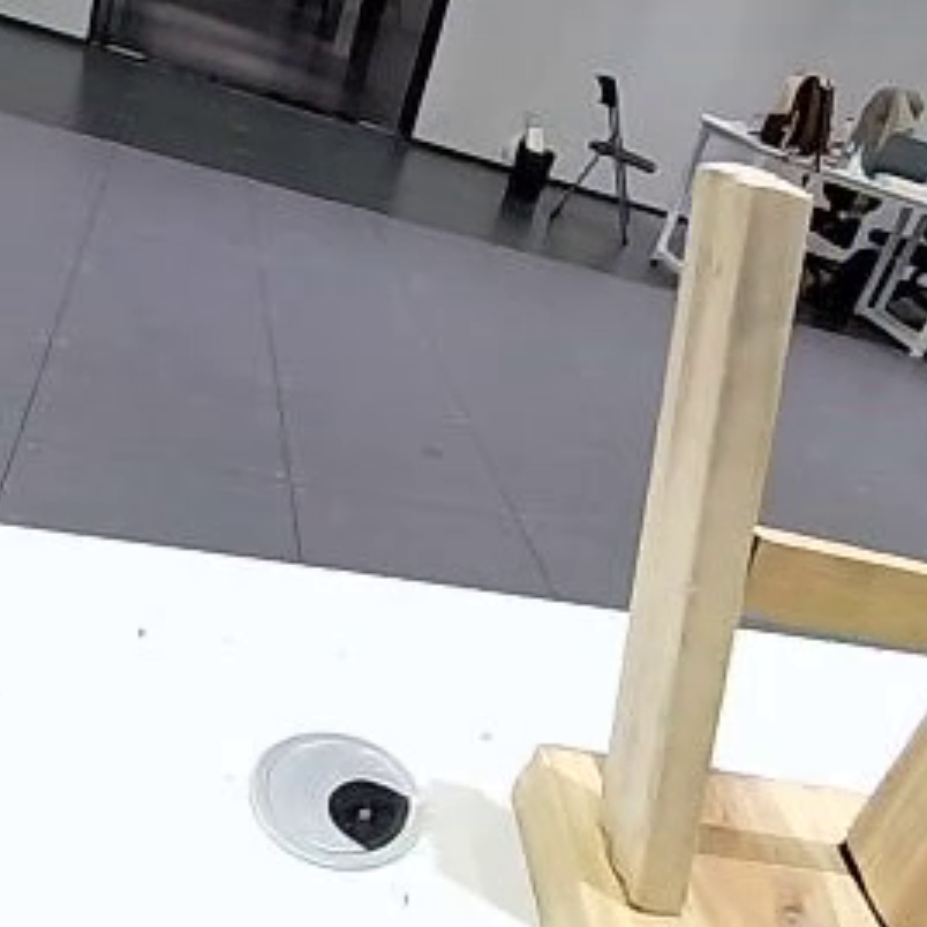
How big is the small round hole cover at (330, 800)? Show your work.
Physical span ≈ 5.3 cm
Edge pixels: (254, 800), (416, 800)
Span in pixels = 416 − 254 = 162 px
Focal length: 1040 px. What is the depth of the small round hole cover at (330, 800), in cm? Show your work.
Depth = focal length × physical span ÷ span in pixels = 1040 × 5.3 ÷ 162 = 34.0 cm
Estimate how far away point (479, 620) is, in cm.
45.5
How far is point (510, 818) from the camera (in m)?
0.360
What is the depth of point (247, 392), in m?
2.236
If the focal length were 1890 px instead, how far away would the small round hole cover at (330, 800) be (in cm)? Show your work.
Depth = focal length × physical span ÷ span in pixels = 1890 × 5.3 ÷ 162 = 61.8 cm
